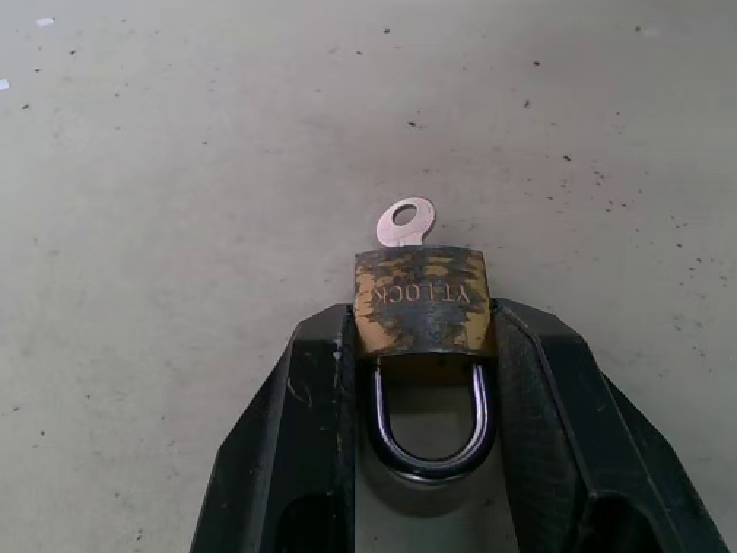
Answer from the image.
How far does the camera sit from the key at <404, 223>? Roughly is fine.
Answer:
about 12 cm
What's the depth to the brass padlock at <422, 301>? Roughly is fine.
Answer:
about 9 cm
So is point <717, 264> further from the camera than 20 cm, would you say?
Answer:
no
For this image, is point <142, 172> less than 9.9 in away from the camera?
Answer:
yes
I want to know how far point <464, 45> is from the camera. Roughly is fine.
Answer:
about 16 cm
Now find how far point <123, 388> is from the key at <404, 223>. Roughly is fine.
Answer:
about 6 cm
